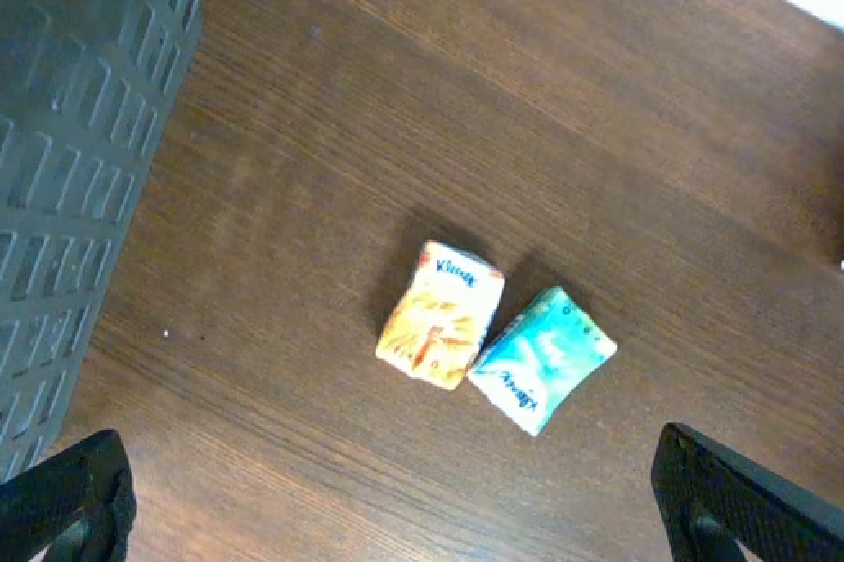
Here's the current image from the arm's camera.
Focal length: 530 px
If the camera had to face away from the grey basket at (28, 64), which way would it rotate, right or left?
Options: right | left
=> right
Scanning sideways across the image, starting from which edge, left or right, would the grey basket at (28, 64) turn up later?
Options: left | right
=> right
